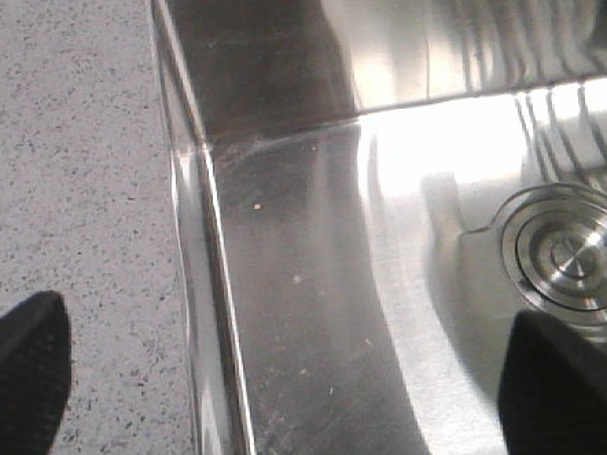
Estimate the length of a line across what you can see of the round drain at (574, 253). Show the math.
True size ≈ 11.8 cm
Edge pixels: (565, 184), (584, 327)
Apparent size = √((584 - 565)² + (327 - 184)²) = 144 px
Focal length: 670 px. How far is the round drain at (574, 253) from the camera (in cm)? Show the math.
Distance from the camera = focal length × true size / apparent size = 670 × 11.8 / 144 = 54.9 cm
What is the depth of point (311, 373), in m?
0.481
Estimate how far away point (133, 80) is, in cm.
39.2
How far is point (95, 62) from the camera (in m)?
0.400
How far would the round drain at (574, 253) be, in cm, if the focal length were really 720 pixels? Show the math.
Distance from the camera = focal length × true size / apparent size = 720 × 11.8 / 144 = 59.0 cm
